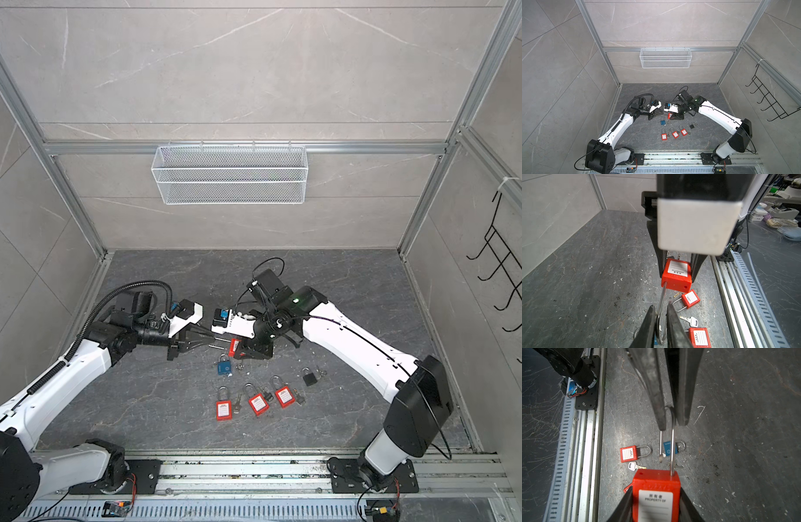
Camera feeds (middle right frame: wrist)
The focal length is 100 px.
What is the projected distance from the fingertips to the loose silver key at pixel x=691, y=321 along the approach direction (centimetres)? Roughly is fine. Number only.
11
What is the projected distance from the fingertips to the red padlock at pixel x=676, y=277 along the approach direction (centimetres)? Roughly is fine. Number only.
4
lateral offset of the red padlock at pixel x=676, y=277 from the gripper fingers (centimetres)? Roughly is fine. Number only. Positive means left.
-2
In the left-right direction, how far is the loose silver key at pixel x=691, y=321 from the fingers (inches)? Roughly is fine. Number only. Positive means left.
-4
